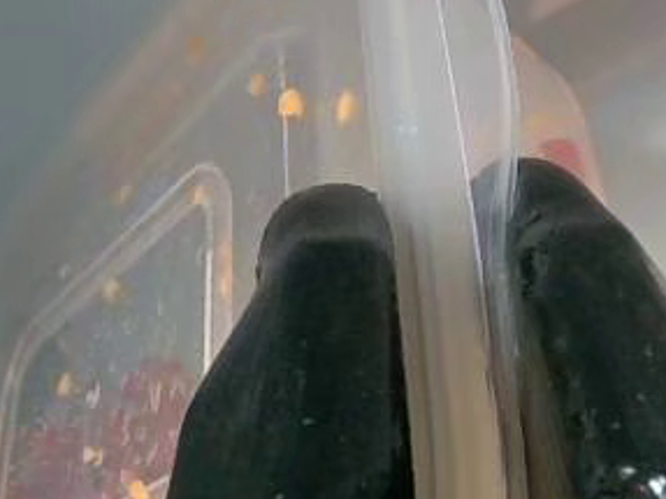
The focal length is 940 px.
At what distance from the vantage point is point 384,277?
7.5cm

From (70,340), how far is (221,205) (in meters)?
0.062

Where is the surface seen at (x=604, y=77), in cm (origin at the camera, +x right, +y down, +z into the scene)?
(6.4, -4.1, 21.8)

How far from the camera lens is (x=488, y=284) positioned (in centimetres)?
8.1

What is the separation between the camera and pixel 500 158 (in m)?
0.090

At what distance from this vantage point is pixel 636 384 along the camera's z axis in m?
0.065

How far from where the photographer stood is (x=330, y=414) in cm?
6.4

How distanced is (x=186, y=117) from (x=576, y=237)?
136mm

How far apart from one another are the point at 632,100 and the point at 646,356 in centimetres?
15.7

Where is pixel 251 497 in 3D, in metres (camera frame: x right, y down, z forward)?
(-0.005, 0.015, 0.061)

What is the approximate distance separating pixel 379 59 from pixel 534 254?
0.122 ft

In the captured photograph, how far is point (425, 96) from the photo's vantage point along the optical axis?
97mm

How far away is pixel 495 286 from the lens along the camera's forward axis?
8.0 cm

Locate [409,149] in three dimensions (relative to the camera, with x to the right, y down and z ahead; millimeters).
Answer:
(7, -10, 91)

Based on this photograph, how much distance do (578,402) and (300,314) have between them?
2.1 centimetres

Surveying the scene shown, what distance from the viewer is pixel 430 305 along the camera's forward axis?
0.259ft

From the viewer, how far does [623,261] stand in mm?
73
